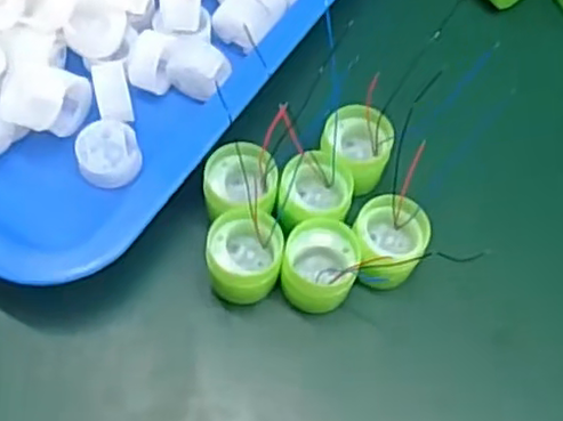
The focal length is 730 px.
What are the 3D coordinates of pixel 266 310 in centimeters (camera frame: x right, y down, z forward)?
(-0.6, 4.1, 29.6)

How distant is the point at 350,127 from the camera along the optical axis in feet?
1.03

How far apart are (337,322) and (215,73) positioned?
120 millimetres

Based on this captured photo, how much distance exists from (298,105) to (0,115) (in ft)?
0.42

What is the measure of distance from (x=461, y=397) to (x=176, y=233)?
131 mm

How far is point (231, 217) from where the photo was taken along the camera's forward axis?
28.5 cm

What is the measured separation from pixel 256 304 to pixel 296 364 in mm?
30

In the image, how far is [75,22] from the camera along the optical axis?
0.32 meters

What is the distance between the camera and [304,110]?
1.106ft

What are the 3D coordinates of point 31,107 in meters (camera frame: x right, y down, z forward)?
(-0.102, -0.042, 0.296)

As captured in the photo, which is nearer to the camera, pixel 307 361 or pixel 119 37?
pixel 307 361

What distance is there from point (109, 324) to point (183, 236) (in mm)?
45

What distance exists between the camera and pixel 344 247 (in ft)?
0.94

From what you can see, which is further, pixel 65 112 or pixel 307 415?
pixel 65 112

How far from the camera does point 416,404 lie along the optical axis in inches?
11.01

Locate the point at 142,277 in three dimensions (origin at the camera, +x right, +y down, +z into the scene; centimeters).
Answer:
(-5.6, 2.7, 29.5)

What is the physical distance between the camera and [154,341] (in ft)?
0.95

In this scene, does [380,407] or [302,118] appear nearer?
[380,407]

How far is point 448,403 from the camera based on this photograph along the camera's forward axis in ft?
0.92

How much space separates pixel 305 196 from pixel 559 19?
181 millimetres

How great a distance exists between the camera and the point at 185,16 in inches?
12.96
